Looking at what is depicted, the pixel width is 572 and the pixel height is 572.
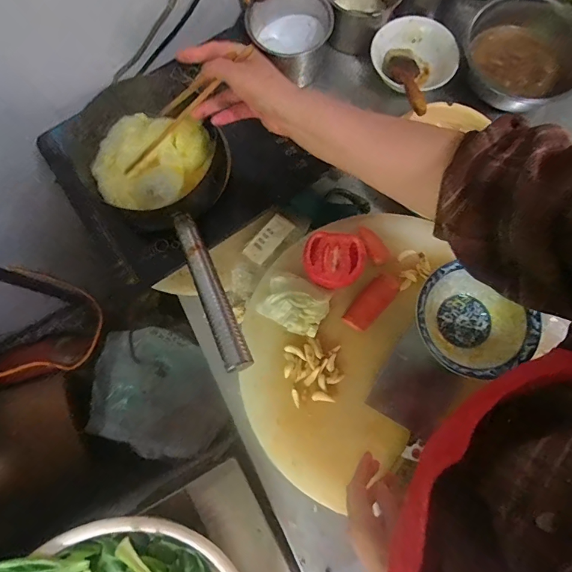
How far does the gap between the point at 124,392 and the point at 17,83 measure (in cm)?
72.5

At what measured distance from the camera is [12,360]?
100.6 cm

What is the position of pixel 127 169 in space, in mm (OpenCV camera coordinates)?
(-215, -158, 530)

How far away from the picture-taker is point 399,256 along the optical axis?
0.565 metres

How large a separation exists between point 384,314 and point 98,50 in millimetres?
567

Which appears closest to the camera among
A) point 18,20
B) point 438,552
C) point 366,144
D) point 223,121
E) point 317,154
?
point 438,552

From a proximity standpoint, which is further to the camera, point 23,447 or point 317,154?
point 23,447

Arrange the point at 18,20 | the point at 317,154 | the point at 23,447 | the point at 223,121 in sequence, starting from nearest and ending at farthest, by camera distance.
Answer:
the point at 317,154
the point at 223,121
the point at 18,20
the point at 23,447

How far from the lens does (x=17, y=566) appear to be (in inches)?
17.24

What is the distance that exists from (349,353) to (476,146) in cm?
32.0

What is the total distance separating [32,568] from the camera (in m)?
0.440

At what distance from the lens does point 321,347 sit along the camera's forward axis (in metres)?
0.533

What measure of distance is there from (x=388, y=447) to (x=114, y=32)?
0.691 meters

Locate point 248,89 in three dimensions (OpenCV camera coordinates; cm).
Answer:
(-3.6, -18.9, 37.6)

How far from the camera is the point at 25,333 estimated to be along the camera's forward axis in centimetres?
133.2

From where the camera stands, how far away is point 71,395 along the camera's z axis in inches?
39.82

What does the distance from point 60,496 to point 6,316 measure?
65.7cm

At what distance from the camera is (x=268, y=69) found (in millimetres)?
377

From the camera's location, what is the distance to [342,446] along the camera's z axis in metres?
0.505

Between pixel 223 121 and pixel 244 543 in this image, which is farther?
pixel 244 543

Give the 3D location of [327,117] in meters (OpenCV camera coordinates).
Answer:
(0.037, -0.151, 0.351)

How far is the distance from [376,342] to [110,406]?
0.782m

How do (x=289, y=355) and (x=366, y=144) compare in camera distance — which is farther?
(x=289, y=355)
